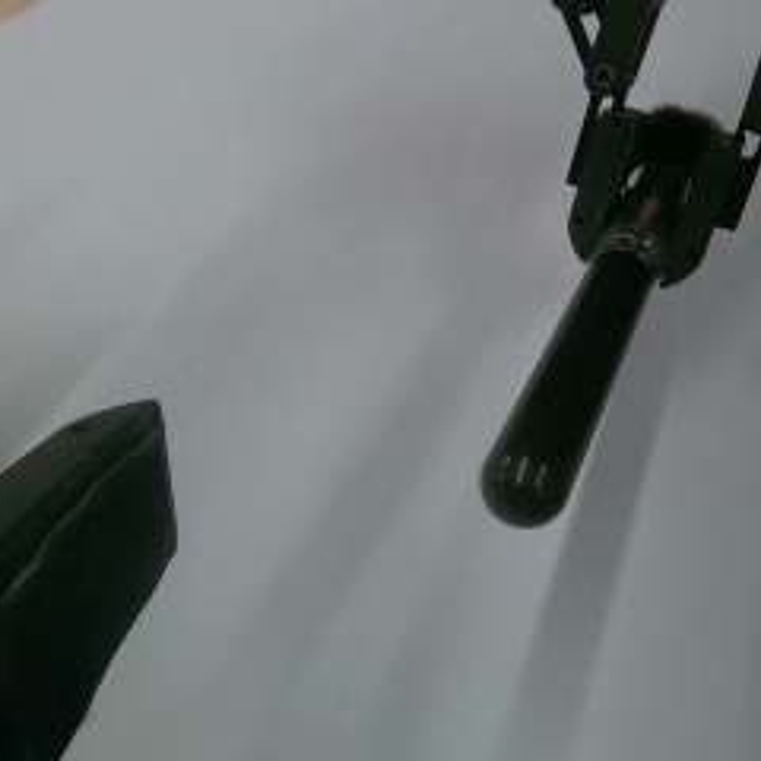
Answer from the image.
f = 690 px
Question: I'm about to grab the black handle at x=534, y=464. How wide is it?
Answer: 1.4 cm

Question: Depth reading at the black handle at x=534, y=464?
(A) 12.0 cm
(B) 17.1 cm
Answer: (A) 12.0 cm

